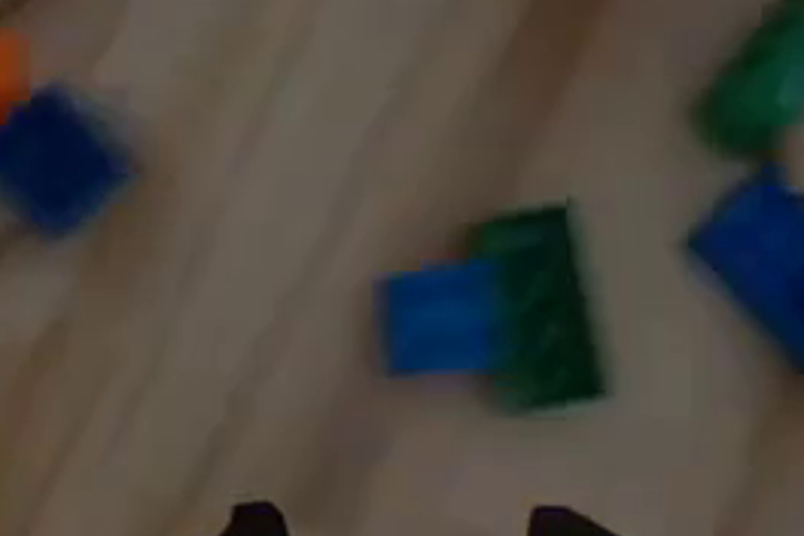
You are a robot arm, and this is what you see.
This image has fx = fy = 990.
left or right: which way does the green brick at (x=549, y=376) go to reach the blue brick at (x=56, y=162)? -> Left.
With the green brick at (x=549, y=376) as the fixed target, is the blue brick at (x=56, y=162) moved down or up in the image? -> Down.
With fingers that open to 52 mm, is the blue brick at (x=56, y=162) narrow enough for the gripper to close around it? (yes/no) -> Yes.
